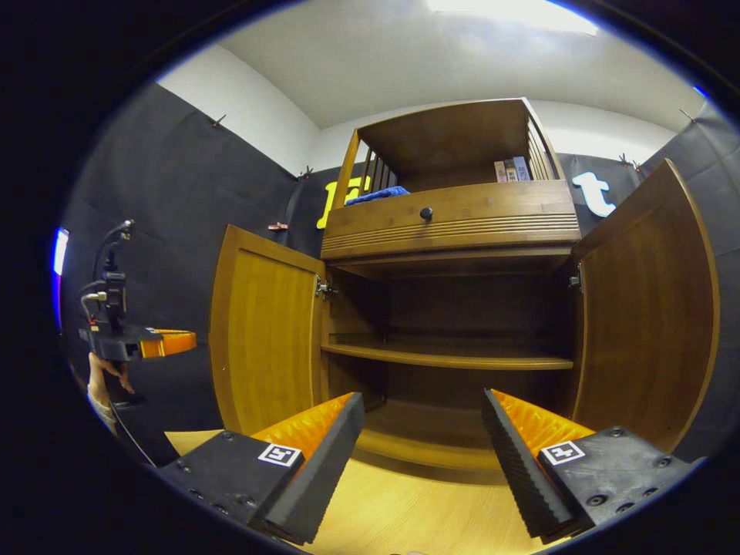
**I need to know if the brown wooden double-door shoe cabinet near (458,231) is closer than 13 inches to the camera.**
no

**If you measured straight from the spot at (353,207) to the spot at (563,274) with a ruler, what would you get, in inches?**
around 20.1 inches

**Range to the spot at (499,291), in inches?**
around 27.5 inches

